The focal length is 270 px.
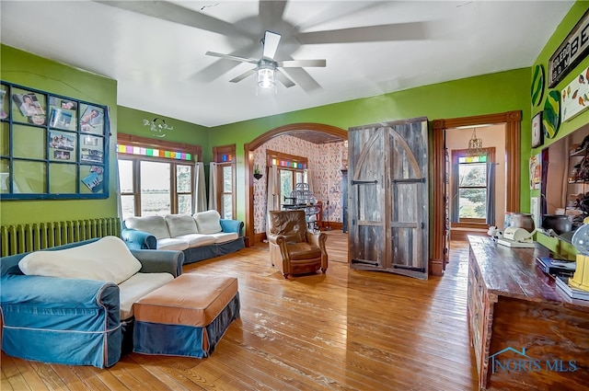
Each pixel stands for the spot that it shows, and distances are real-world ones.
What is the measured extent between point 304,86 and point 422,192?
7.47ft

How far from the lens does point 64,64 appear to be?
3189 millimetres

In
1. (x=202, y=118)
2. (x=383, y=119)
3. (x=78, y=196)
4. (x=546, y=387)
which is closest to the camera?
(x=546, y=387)

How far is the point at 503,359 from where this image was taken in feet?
5.28

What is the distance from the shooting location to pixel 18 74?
2.84 meters

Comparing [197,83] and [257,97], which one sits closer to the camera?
[197,83]

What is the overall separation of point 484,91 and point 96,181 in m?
5.36

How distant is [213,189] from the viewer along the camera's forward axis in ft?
20.9

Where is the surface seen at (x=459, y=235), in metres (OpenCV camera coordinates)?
(4.38, 1.07, 7.07)

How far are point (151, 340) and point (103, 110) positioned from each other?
3.03 meters

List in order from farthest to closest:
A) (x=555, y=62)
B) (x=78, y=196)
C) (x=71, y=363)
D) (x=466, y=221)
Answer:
1. (x=466, y=221)
2. (x=78, y=196)
3. (x=555, y=62)
4. (x=71, y=363)

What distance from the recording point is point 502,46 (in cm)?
288

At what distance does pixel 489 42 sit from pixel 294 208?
5.50 metres

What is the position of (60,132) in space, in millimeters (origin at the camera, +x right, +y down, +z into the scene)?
(-2756, -736, 3137)

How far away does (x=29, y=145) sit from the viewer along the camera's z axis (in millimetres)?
2924

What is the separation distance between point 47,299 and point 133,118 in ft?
13.2

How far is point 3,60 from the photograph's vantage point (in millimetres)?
2736

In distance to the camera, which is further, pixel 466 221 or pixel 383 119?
pixel 466 221

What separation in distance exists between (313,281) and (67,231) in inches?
124

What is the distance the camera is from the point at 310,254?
4035 mm

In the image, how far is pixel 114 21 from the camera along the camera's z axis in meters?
2.42

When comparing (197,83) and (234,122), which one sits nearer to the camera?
(197,83)

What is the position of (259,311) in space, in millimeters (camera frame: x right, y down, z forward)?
(-375, 1260, 2896)
